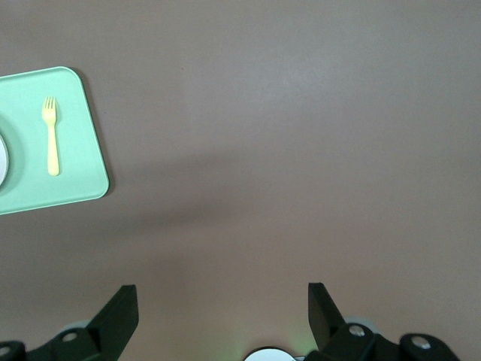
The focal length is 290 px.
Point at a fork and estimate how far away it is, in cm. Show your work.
Pixel: (49, 114)
Edge pixels: (48, 96), (52, 175)
Size in the image = √((52 − 48)² + (175 − 96)²) = 79 px
True size ≈ 15.8 cm
Distance = focal length × true size / size in the image = 290 × 15.8 / 79 = 58.0 cm
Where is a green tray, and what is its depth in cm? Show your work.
Pixel: (28, 188)
Edge pixels: (33, 71), (55, 204)
Size in the image = √((55 − 33)² + (204 − 71)²) = 135 px
True size ≈ 26.8 cm
Distance = focal length × true size / size in the image = 290 × 26.8 / 135 = 57.6 cm
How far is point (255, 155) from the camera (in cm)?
59.7
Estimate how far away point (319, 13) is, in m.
0.537
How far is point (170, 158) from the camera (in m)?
0.599
